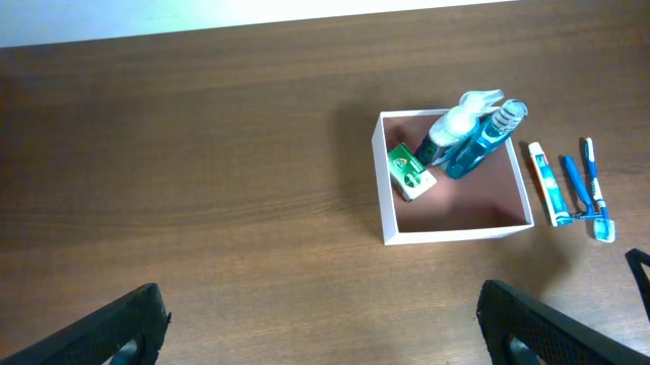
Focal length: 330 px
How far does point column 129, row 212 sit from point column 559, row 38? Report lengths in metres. roughly 0.895 metres
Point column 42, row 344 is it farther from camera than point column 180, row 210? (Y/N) N
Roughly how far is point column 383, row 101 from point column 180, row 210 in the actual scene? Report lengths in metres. roughly 0.411 metres
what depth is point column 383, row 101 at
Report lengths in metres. roughly 0.624 metres
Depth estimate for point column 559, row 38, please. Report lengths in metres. roughly 0.679 metres
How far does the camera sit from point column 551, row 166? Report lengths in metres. roughly 0.580 metres
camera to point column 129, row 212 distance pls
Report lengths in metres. roughly 0.547 metres
